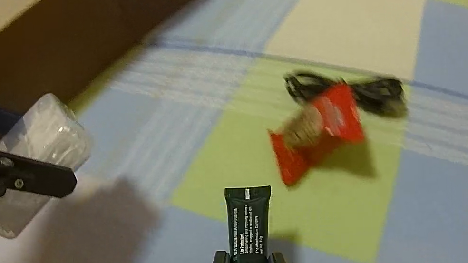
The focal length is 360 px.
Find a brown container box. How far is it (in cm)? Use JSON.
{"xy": [79, 4], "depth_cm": 29.4}
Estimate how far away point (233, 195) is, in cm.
14.3
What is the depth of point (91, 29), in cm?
32.1
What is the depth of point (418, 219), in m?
0.218
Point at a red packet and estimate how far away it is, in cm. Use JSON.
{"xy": [327, 122], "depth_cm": 22.4}
